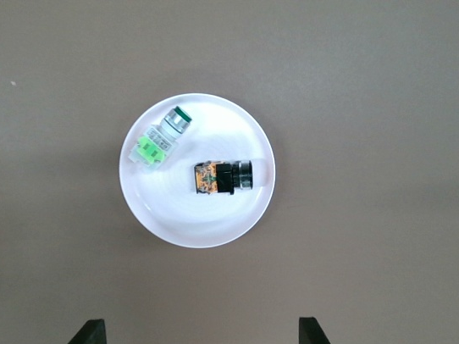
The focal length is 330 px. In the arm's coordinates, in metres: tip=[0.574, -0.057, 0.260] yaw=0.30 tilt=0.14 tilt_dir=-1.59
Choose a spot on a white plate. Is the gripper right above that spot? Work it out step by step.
White plate: at (186, 218)
Where the gripper would land: (221, 201)
Error right in the picture ≈ -0.044 m
Error up in the picture ≈ -0.022 m
Picture right, in the arm's axes = (cos(yaw), sin(yaw)) = (cos(0.30), sin(0.30)) = (0.955, 0.296)
Picture up, in the arm's axes = (-sin(yaw), cos(yaw)) = (-0.296, 0.955)
Move = error right × picture right + error up × picture up = -0.044 × (0.955, 0.296) + (-0.022) × (-0.296, 0.955) = (-0.036, -0.034) m
Goal = tip + move = (0.574, -0.057) + (-0.036, -0.034) = (0.538, -0.091) m
Length of the move = √((-0.036)² + (-0.034)²) = 0.050 m
Lined up (within 0.02 m)? 0.050 ≥ 0.02, so no
